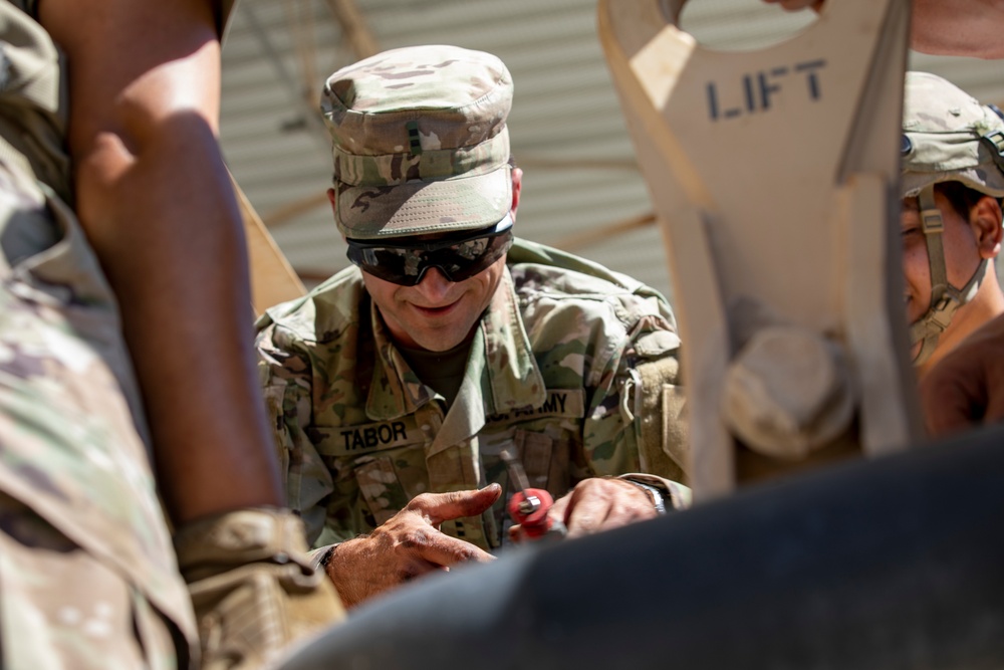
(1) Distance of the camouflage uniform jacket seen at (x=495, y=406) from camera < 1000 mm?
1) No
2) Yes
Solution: 1
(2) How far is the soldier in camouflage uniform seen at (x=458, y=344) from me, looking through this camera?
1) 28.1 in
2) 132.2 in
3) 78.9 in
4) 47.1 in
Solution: 3
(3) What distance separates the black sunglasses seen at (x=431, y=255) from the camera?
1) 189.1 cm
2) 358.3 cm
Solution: 1
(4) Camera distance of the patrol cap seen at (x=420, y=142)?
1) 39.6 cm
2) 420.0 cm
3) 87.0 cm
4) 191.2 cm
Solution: 4
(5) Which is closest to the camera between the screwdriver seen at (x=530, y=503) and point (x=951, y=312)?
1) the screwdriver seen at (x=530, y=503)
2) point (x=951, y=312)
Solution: 1
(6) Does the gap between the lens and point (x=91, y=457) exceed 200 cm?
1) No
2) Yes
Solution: 1
